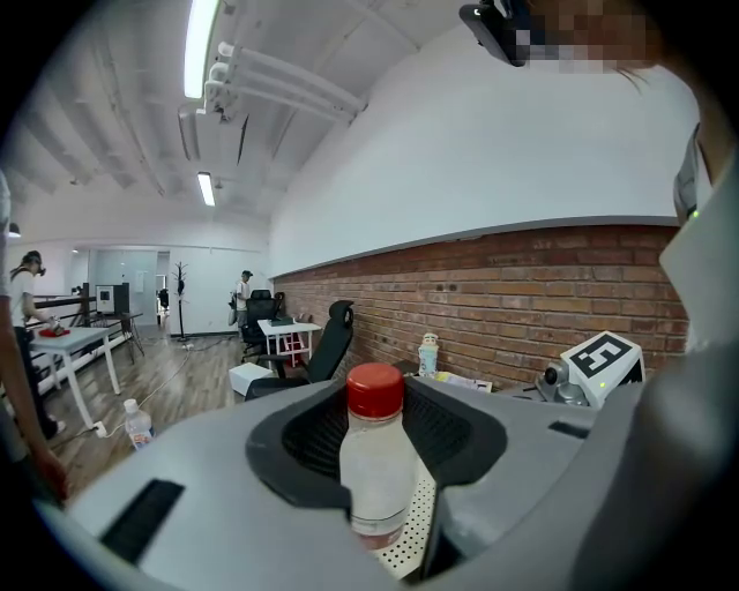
The spot at pixel (322,360) from the spot at pixel (365,348), distance? Measure in meters. Format: JSON
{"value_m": 0.34}
Taking the spot at pixel (432,275) as the closer one, how much farther is the spot at pixel (322,360)? Measure in meters. Format: JSON
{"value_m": 0.25}
I want to know how far the spot at pixel (271,351) is from the camera. Measure in meters. Format: JSON
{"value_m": 2.32}
Estimate the camera's range to the spot at pixel (303,279). Measure in meters. Format: JSON
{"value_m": 2.38}
Distance of the spot at pixel (365,348) from the lens? Measure in meters. Format: JSON
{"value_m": 1.32}
Which is closer: the spot at pixel (214,369), the spot at pixel (379,216)? Format: JSON
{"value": "spot at pixel (379,216)"}
Estimate, in the real 3D scene, the distance from the spot at pixel (432,275) to the spot at pixel (303,279). Measure in meters. Format: JSON
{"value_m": 1.97}
Find the real distance, not the image one, between the spot at pixel (379,216) and the spot at pixel (214,369). Measure in meters. Format: JSON
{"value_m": 2.92}
